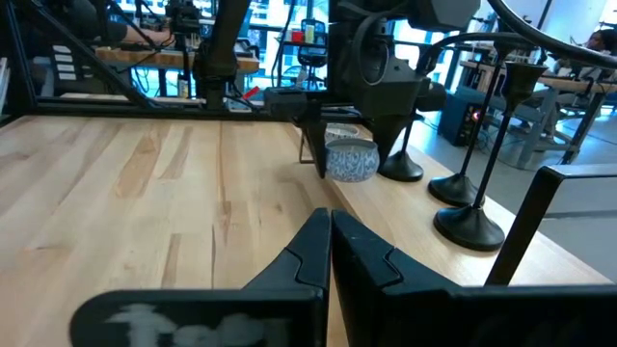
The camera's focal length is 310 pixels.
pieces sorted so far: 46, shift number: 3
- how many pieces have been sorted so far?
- 46 pieces
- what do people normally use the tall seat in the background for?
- it's normally used for sitting on.
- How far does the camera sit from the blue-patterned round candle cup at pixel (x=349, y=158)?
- It's roughly 31.8 cm from the lens.
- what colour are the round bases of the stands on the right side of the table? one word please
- black
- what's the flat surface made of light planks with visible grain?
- it's a wooden tabletop.
